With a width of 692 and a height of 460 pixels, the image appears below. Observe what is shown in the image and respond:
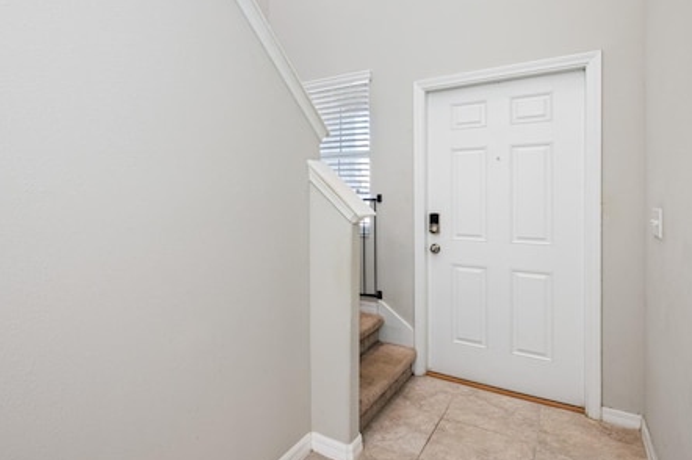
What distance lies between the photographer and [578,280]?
2.61 m

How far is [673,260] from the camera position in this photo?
5.74 feet

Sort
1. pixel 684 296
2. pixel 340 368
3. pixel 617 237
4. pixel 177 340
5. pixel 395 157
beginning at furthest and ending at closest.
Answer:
pixel 395 157, pixel 617 237, pixel 340 368, pixel 684 296, pixel 177 340

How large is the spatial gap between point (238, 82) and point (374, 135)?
5.42 ft

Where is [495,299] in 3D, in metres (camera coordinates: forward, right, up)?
(2.83, 0.94, -0.44)

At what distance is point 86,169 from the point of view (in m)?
0.93

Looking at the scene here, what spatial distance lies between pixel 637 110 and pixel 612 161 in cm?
29

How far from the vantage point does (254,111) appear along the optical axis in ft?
4.98

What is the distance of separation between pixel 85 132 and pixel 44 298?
423 mm

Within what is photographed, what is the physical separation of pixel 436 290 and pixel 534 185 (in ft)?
3.08

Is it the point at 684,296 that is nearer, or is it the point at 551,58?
the point at 684,296

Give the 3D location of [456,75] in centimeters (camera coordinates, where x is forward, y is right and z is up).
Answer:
(268, 70, 102)

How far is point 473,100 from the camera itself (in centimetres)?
274

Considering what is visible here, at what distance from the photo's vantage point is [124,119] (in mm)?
1018

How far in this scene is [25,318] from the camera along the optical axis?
83 cm

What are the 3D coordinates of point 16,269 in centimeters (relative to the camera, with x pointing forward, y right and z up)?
(80, -74, -9)

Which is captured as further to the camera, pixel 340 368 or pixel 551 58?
pixel 551 58

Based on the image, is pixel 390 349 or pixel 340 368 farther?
pixel 390 349

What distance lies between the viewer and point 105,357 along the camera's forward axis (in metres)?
1.03

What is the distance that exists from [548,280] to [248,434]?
79.1 inches

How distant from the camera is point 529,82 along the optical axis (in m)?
2.61

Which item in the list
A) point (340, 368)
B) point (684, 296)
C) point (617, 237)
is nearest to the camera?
point (684, 296)

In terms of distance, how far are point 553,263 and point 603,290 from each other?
0.27 meters
